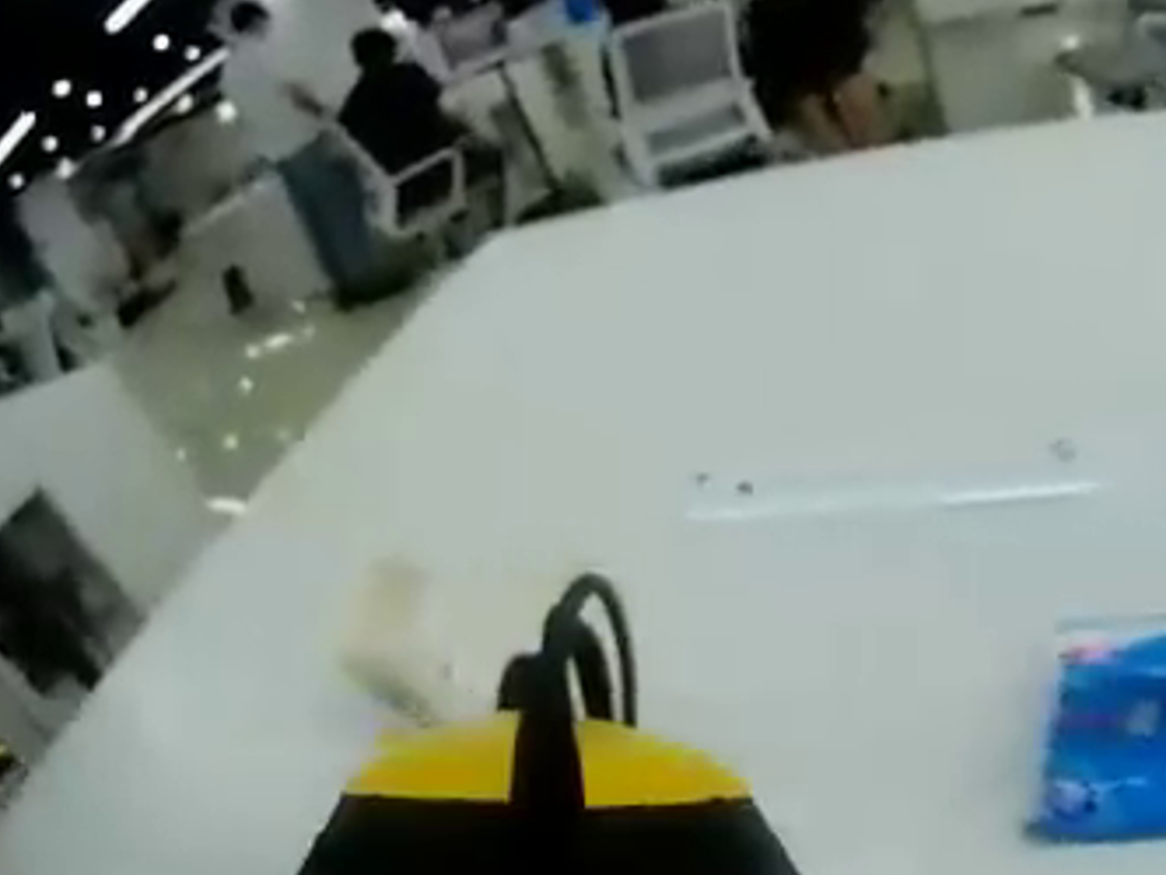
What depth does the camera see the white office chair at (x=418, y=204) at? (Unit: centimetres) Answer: 274.3 cm.
